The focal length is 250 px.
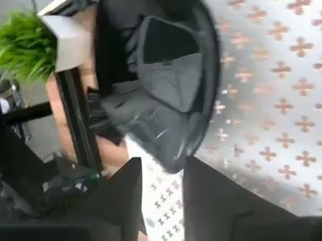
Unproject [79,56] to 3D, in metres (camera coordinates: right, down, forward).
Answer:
(-0.137, -0.108, 0.416)

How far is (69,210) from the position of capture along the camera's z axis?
1.589 ft

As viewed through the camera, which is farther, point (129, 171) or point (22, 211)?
point (22, 211)

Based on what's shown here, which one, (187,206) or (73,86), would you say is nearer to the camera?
(187,206)

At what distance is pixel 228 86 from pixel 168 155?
4.7cm

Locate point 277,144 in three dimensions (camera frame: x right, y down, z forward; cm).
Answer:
(5.2, 1.1, 11.8)

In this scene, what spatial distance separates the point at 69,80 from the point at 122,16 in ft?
1.289

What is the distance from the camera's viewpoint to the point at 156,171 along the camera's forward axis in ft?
0.594

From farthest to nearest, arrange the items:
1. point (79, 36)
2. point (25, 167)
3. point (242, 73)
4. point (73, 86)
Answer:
point (25, 167) > point (73, 86) > point (79, 36) > point (242, 73)

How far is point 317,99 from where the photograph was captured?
0.102m

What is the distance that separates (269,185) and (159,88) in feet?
0.237

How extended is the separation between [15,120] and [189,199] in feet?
4.324

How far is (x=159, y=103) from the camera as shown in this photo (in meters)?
0.129

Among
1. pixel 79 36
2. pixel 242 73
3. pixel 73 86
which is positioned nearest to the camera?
pixel 242 73

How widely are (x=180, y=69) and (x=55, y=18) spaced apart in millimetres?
352

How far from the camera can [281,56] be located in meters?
0.105

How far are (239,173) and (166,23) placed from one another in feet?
0.277

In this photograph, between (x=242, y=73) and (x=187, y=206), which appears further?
(x=242, y=73)

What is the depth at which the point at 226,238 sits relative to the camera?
6.7 cm

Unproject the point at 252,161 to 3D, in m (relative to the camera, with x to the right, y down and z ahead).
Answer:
(0.045, 0.021, 0.129)

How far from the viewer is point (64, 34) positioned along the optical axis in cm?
37.7

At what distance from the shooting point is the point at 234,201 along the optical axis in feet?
0.224

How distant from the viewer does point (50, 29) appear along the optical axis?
364 millimetres
